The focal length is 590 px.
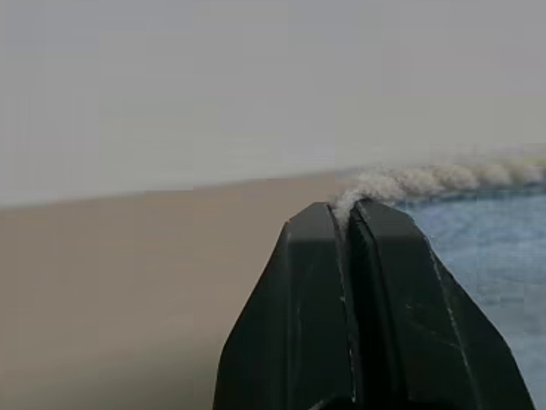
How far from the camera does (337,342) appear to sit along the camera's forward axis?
64 millimetres

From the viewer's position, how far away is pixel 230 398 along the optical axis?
0.062 metres

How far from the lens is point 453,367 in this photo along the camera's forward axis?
62 mm

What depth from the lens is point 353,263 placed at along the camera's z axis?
81 millimetres

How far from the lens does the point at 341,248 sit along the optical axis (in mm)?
79

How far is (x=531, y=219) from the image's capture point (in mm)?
102

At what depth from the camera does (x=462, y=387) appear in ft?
0.198
